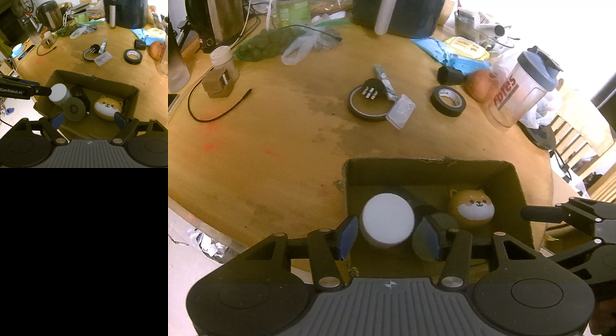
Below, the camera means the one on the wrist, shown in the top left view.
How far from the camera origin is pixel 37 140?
0.159ft

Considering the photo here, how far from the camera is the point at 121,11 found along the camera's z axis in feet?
1.267

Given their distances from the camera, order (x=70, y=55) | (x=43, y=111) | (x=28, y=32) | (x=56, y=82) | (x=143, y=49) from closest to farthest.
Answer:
(x=43, y=111), (x=56, y=82), (x=143, y=49), (x=70, y=55), (x=28, y=32)

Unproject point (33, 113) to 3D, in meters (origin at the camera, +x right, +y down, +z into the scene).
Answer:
(-0.717, 0.406, 1.175)

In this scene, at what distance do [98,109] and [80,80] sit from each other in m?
0.096

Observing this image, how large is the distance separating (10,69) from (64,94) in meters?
1.663

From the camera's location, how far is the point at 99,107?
216mm

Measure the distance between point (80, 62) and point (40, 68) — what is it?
0.202 metres

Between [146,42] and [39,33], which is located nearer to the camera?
[146,42]

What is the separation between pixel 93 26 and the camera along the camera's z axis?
1.689 ft

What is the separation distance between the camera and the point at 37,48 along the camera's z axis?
57.2cm

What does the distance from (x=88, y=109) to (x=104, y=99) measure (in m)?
0.055

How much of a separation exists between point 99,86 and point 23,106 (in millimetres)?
1506

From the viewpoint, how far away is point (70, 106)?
0.224 metres

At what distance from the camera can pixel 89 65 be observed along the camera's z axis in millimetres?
358

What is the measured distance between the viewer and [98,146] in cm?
4.7

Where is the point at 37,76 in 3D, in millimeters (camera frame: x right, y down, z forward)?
(-211, -38, 406)

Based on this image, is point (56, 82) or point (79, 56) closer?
point (56, 82)

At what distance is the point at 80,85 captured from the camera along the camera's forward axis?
296mm

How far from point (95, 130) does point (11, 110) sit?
1.738 metres

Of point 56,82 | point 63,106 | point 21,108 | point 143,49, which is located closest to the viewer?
point 63,106

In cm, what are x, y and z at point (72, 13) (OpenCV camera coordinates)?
(-7.5, -43.2, 48.1)

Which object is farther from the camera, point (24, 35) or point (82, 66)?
point (24, 35)
